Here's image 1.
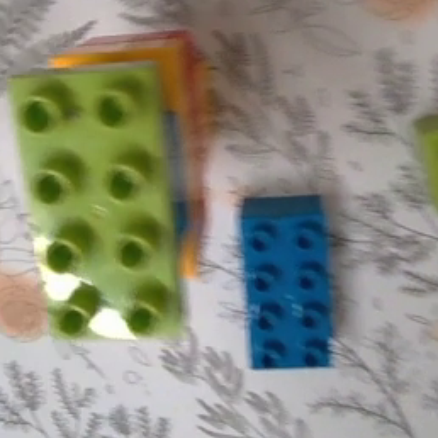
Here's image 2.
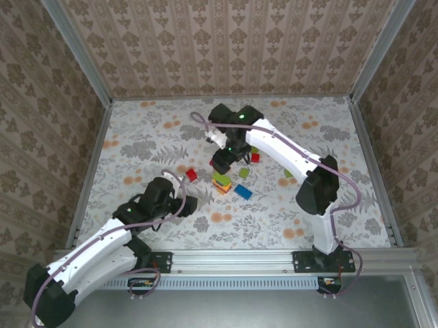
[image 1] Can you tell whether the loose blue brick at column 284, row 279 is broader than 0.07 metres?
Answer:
nope
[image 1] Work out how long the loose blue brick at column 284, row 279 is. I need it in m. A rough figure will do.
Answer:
0.07 metres
